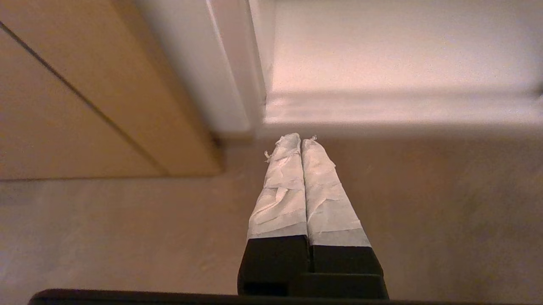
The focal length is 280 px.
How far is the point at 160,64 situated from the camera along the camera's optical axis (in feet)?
1.391

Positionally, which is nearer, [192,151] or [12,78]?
[12,78]

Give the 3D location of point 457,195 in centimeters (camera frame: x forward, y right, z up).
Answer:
(69.9, 47.3, -9.9)

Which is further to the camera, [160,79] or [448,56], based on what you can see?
[448,56]

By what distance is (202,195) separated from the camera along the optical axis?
0.750m

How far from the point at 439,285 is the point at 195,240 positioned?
581mm

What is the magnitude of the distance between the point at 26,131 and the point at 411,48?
1.011 metres

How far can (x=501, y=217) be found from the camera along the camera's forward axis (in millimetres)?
665

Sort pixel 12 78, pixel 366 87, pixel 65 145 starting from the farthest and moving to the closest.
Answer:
pixel 366 87, pixel 65 145, pixel 12 78

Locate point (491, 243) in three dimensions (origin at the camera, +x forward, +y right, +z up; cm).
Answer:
(64.0, 51.4, -20.5)

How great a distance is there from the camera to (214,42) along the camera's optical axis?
1.633ft

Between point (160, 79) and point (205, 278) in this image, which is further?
point (205, 278)

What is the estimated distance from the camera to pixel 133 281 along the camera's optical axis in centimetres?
66.3

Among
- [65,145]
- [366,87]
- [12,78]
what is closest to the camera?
[12,78]

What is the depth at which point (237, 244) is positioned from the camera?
2.238 ft

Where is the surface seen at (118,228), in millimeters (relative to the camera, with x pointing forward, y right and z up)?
(728, -416, -193)

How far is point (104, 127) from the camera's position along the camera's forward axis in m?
0.535

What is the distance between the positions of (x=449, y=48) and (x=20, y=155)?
3.922ft

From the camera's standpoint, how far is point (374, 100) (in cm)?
76.7

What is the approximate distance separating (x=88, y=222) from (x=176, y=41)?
0.569 meters

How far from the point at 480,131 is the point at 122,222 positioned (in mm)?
993

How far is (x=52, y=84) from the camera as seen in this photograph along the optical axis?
431 millimetres

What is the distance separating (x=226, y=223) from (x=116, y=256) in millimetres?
294
